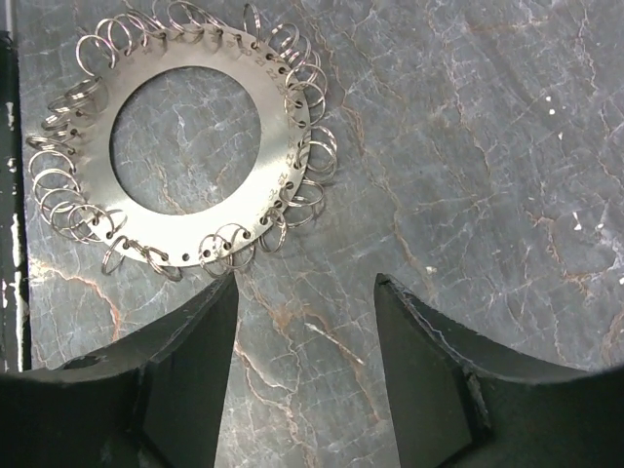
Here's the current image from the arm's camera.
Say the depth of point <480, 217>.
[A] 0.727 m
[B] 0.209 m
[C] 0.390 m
[B] 0.209 m
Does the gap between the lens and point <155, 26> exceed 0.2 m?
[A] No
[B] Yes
[B] Yes
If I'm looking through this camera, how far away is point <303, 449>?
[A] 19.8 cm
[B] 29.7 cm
[A] 19.8 cm
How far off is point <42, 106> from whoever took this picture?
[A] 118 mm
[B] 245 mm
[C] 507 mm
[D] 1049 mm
[B] 245 mm
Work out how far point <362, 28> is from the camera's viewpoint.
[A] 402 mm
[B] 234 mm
[B] 234 mm
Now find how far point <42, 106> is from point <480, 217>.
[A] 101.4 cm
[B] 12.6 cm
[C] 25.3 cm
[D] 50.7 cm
[C] 25.3 cm
